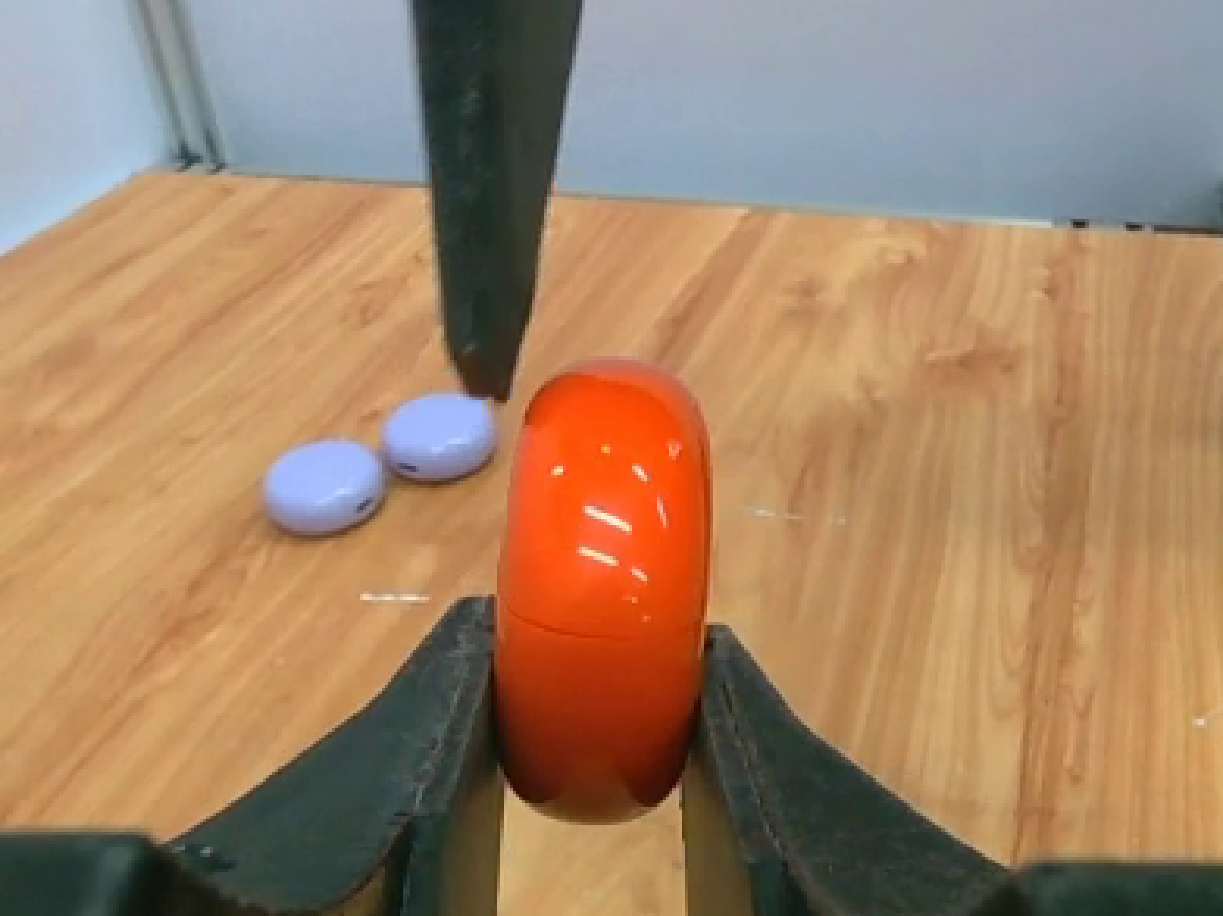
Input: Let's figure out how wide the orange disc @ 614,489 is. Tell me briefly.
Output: The width across the orange disc @ 614,489 works out to 19 millimeters.
